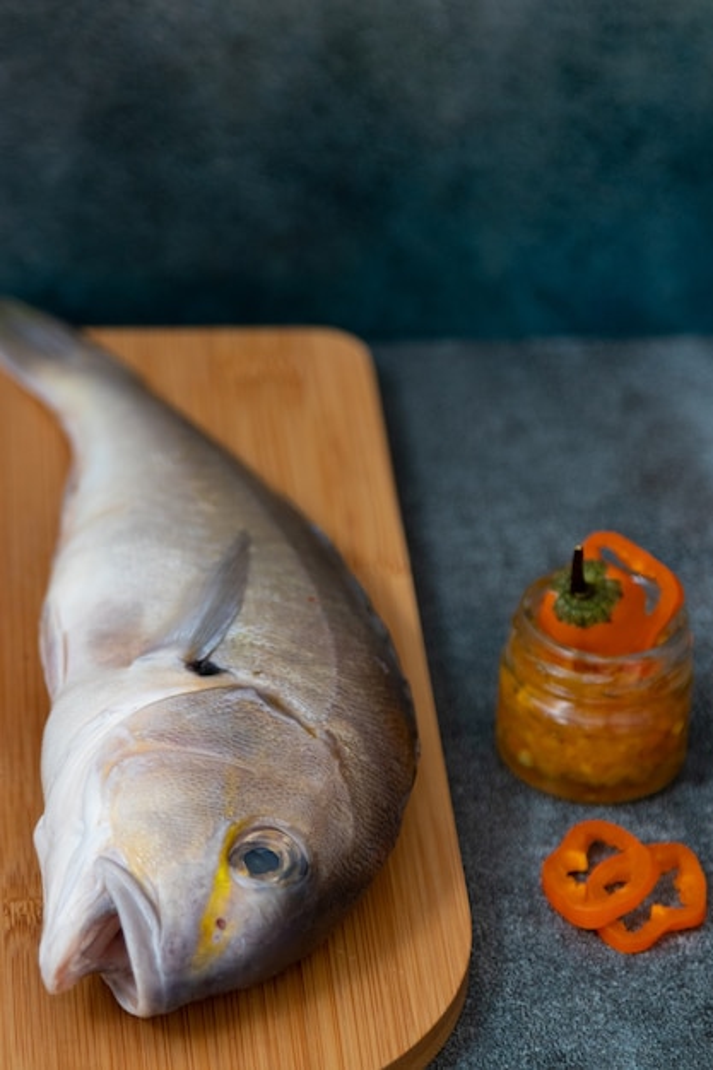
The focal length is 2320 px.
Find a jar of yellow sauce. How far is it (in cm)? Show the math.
Pixel: (592, 710)
Endpoints: (500, 681), (686, 739)
Apparent size = √((686 − 500)² + (739 − 681)²) = 195 px
Real size ≈ 6.3 cm
Depth = focal length × real size ÷ apparent size = 2320 × 6.3 ÷ 195 = 75.0 cm
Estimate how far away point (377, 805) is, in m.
0.70
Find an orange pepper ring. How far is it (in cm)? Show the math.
Pixel: (643, 570)
Endpoints: (604, 532), (676, 612)
Apparent size = √((676 − 604)² + (612 − 532)²) = 108 px
Real size ≈ 3.5 cm
Depth = focal length × real size ÷ apparent size = 2320 × 3.5 ÷ 108 = 75.2 cm
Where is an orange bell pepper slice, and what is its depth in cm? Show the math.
Pixel: (611, 599)
Endpoints: (539, 617), (677, 580)
Apparent size = √((677 − 539)² + (617 − 580)²) = 143 px
Real size ≈ 4.6 cm
Depth = focal length × real size ÷ apparent size = 2320 × 4.6 ÷ 143 = 74.6 cm
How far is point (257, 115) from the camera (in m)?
0.96
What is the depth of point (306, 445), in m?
0.92
